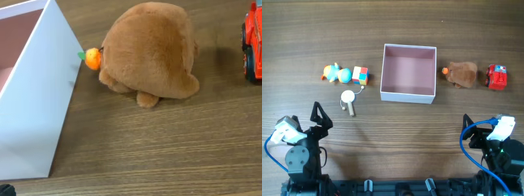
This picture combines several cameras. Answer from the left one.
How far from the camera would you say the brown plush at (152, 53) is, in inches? 9.3 inches
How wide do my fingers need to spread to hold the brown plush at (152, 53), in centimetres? 10.3 centimetres
